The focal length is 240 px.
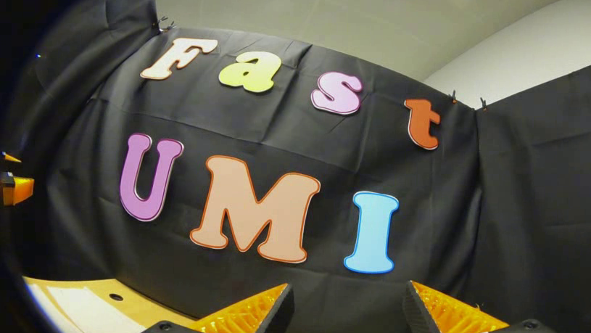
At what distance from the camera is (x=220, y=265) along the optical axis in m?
0.633

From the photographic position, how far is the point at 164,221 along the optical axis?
63.9cm

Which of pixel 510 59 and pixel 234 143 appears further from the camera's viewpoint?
pixel 510 59

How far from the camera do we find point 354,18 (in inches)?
75.24

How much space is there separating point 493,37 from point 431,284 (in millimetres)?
2898

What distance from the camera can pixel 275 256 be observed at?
0.643 m

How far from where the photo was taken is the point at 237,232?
65.2cm

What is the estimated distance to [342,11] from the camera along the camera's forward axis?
6.074ft

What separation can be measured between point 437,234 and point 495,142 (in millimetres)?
732

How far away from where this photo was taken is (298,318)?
0.592 m

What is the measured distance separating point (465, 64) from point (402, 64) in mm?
810

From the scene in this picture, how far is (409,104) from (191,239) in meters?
0.999

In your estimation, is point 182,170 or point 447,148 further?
point 447,148

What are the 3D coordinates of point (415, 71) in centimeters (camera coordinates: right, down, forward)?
(147.1, -146.8, 253.7)

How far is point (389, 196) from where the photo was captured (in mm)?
733

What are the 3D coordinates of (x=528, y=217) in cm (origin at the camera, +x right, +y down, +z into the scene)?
(92.3, 21.6, 56.2)

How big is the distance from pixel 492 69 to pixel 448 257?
82.82 inches

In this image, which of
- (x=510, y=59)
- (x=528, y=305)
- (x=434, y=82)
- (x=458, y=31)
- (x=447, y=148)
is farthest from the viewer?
(x=434, y=82)

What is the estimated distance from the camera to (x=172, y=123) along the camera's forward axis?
700 millimetres

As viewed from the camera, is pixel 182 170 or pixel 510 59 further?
pixel 510 59

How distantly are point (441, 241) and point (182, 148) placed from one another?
3.157 ft

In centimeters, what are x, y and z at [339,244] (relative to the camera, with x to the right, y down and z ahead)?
(12.6, 27.0, 66.3)

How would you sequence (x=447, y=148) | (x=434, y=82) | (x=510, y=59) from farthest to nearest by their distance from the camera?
(x=434, y=82), (x=510, y=59), (x=447, y=148)
